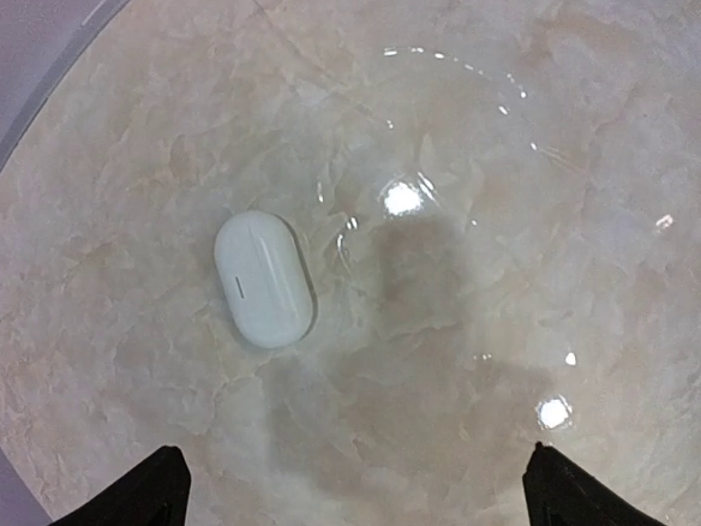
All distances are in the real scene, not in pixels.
Going straight from pixel column 226, row 453 to pixel column 555, row 233 covers 22 cm.
The distance from the camera to pixel column 555, row 233 is 18 cm.
Straight-line distance, pixel column 621, row 384 to pixel column 431, row 269: 13 cm.
Comparing how far pixel column 226, row 453 and pixel column 621, row 384 are from the camera, the nearer is pixel column 621, row 384.
Along the camera's viewing axis, pixel column 621, row 234 is 18 cm out.
The direct distance between pixel column 621, row 234 and pixel column 341, row 388 works out to 17 cm.
From the viewpoint of this photo, pixel column 261, row 374 is 21 cm away.
The depth of pixel column 431, row 269 is 19 cm.
